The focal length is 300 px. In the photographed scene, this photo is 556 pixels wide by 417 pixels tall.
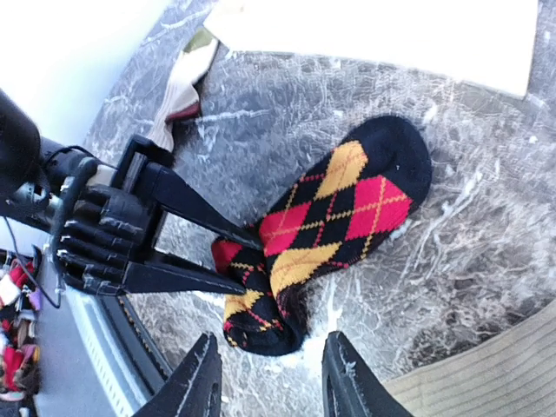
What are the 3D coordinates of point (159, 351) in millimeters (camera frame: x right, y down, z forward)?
(-104, 135, 246)

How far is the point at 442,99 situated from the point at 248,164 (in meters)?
0.162

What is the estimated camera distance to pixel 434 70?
0.565 feet

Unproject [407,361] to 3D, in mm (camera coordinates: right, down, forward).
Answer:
(75, 84, 136)

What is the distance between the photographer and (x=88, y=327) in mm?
336

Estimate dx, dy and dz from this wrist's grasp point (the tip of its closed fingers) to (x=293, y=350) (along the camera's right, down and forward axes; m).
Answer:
(0.014, 0.037, 0.078)

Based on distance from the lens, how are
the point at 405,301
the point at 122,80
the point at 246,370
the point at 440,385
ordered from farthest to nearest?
the point at 122,80 > the point at 246,370 > the point at 405,301 > the point at 440,385

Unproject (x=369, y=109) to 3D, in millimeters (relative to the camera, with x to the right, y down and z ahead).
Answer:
(72, -72, 199)

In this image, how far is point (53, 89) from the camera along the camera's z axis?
53.7 centimetres

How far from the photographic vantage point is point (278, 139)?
24.1cm

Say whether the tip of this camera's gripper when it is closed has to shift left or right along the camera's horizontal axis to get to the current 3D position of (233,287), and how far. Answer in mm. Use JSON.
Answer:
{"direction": "left", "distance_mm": 24}

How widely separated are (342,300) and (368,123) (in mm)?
112

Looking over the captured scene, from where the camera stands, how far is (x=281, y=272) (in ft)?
0.592

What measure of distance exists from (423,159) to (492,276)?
76mm

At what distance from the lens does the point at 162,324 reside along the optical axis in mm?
254

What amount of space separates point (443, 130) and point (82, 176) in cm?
19.2

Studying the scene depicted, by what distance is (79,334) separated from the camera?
349mm

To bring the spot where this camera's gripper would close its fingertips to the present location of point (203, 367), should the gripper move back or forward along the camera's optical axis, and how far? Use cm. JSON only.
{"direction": "back", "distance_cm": 1.9}

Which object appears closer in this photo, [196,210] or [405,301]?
[405,301]

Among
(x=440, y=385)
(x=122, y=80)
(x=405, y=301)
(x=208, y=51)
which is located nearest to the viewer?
(x=440, y=385)

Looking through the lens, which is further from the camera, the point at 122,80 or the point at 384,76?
the point at 122,80

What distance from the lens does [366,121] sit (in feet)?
0.600

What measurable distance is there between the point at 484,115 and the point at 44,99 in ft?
2.614

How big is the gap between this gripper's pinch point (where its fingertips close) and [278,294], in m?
0.080

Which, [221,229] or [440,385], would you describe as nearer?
[440,385]

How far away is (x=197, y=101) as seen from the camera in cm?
32.7

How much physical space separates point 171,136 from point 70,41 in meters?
0.500
